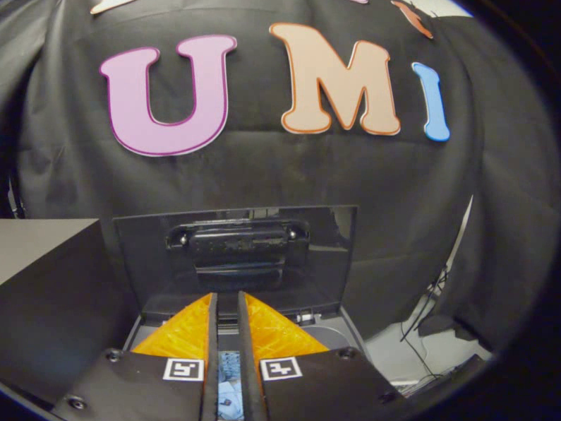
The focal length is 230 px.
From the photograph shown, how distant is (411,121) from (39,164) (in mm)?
994

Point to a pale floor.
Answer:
[409,359]

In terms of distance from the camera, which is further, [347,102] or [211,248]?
[347,102]

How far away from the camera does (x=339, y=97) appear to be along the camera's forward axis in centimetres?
42.5

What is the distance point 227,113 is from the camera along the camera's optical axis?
40.4 cm

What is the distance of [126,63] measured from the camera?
1.028ft

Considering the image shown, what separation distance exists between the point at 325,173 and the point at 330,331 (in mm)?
359

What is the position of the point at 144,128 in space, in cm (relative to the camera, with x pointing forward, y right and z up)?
(39.0, -27.3, 19.7)

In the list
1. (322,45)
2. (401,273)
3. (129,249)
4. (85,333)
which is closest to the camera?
(85,333)

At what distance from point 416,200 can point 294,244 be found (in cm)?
47.4

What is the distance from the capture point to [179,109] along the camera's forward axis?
387mm

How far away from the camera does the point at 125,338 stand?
0.886ft

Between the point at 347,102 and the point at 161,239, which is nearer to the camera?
the point at 161,239

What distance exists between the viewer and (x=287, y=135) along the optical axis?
44.6 cm

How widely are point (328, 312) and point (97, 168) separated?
0.609 metres

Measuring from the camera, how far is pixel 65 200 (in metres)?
0.402

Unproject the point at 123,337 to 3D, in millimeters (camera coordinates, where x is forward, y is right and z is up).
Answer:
(260, -244, -250)

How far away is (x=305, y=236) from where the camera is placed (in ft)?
1.047
